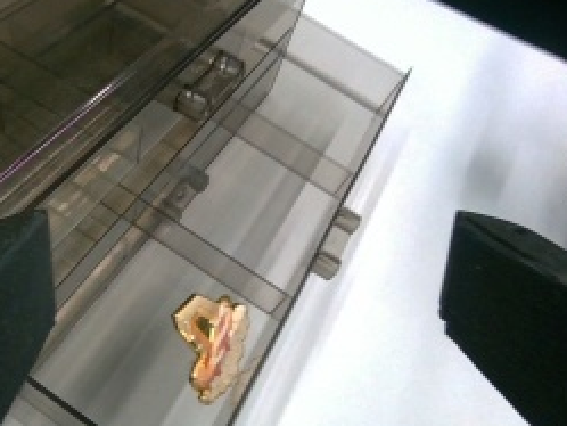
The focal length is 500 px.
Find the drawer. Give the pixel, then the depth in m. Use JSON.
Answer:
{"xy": [315, 149], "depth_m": 0.291}

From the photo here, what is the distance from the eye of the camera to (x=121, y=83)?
135mm

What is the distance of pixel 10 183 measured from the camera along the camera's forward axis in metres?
0.104

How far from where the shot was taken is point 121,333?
199 mm

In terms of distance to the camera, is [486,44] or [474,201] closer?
[474,201]

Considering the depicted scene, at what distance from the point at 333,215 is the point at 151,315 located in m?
0.088

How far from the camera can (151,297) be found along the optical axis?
0.213 metres

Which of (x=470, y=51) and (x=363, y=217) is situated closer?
(x=363, y=217)

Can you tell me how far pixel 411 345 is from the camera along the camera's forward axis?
24.6cm

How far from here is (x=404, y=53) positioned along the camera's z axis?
0.388 metres

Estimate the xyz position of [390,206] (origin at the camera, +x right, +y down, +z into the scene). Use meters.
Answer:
(0.059, -0.004, 0.293)

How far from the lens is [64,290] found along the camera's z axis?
16.1cm

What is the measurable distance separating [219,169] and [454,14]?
290mm

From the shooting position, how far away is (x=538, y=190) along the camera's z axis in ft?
1.122

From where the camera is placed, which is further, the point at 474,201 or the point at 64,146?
the point at 474,201

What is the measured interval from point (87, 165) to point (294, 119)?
0.198m

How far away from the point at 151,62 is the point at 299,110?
17.5cm

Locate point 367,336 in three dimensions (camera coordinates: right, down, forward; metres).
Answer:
(0.038, 0.057, 0.240)
